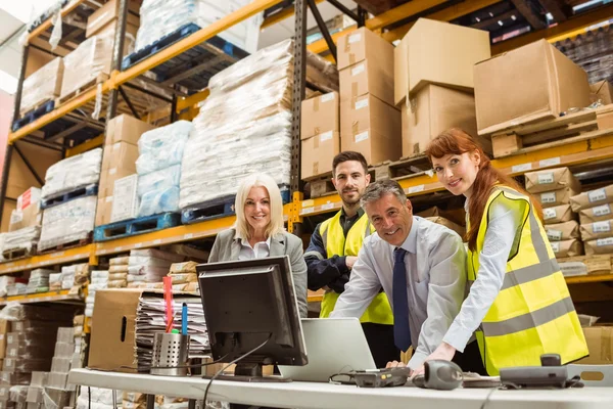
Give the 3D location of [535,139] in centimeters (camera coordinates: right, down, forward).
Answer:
(131, -37, 304)

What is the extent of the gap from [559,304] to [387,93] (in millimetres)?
2342

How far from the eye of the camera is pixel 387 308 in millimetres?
2533

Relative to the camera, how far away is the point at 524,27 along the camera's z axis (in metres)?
4.42

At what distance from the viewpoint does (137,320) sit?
1.92 meters

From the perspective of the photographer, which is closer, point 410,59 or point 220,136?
point 410,59

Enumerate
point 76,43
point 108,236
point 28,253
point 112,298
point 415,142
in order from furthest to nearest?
point 76,43 → point 28,253 → point 108,236 → point 415,142 → point 112,298

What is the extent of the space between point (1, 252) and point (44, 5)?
4.08 meters

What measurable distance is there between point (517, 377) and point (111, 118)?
5730 mm

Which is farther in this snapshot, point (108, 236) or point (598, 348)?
point (108, 236)

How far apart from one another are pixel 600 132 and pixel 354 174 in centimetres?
126

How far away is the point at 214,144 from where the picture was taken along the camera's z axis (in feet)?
14.4

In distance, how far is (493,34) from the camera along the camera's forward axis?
457cm

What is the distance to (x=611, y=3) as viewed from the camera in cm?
394

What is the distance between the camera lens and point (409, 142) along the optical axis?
347 centimetres

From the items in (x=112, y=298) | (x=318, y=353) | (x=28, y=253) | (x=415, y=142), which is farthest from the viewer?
(x=28, y=253)

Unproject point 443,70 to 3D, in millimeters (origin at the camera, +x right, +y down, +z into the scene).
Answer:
(879, -860, 3398)

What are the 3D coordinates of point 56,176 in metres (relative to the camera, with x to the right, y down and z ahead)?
(-2.90, -0.33, 6.16)

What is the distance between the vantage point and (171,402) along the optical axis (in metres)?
3.85

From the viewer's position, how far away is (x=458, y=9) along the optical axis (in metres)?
4.42

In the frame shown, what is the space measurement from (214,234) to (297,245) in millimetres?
2145

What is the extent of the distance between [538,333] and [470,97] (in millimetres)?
2041

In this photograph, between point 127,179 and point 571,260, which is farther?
point 127,179
